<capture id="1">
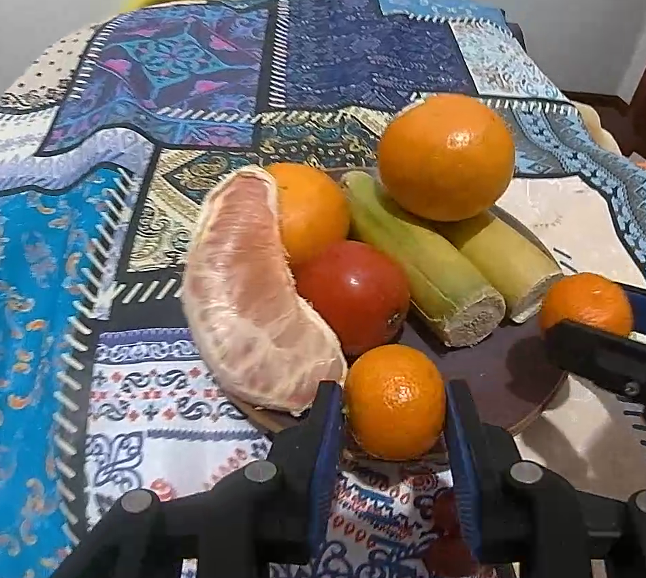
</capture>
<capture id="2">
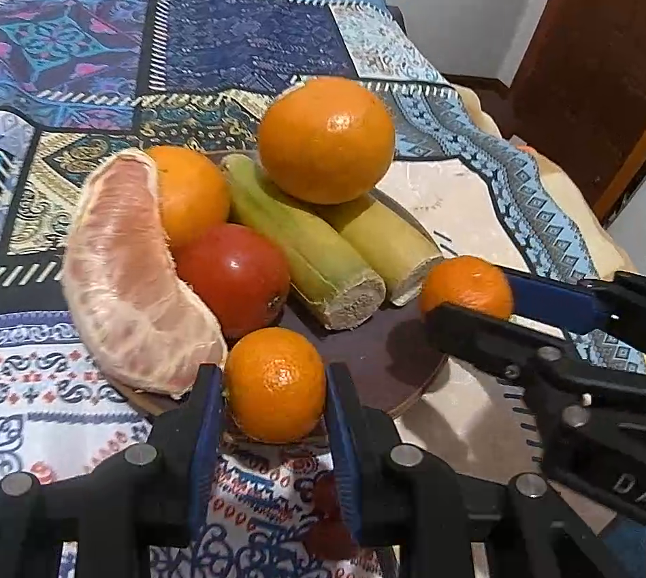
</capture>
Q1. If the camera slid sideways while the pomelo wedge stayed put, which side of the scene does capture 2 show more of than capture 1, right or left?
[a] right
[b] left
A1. a

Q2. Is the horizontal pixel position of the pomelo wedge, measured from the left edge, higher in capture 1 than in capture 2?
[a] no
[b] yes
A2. b

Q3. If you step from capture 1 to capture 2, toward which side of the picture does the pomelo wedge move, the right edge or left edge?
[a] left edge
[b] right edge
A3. a

